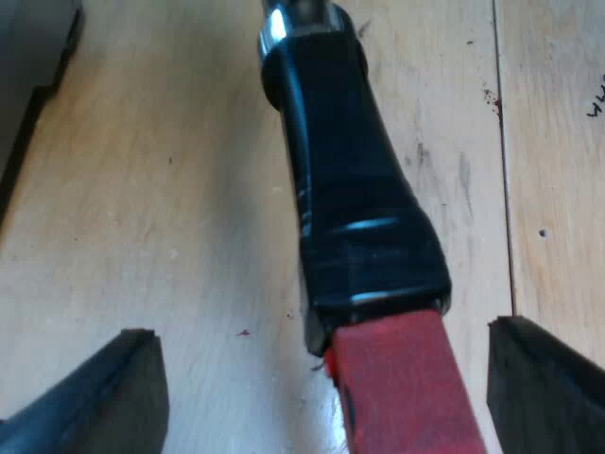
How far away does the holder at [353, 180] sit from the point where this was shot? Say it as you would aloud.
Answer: Twelve centimetres.
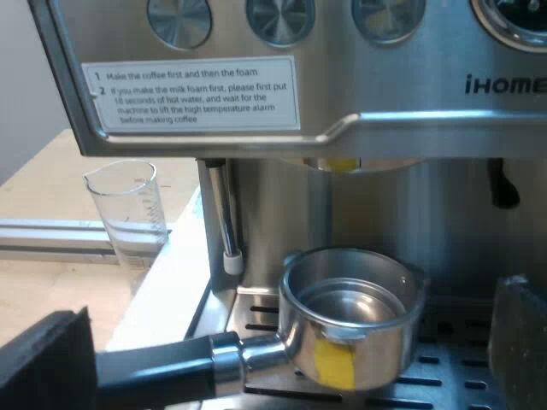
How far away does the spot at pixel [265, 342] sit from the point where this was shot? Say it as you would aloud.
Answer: Twenty-two centimetres.
